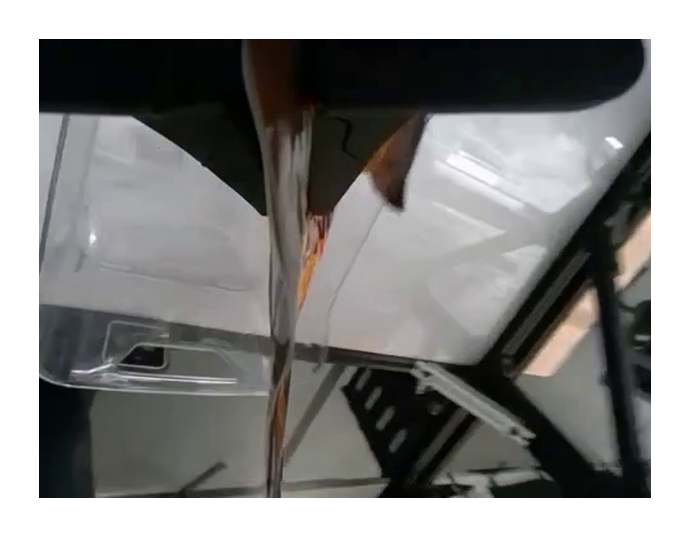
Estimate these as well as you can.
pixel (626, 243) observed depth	532 mm
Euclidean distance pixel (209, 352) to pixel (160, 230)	118 mm
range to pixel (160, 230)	297 mm
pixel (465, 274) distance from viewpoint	457 mm
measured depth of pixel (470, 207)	407 mm
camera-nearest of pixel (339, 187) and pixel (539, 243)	pixel (339, 187)
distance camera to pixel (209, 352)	357 mm
